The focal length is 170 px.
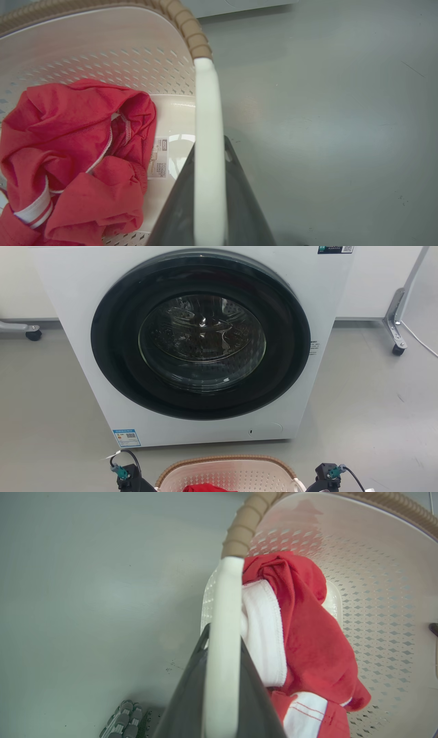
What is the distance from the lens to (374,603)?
0.211 m

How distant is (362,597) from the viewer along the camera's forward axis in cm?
21.8

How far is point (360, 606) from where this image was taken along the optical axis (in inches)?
8.83

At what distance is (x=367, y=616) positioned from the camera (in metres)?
0.220

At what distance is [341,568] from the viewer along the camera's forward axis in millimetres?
207

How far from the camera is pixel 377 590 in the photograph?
0.662 feet
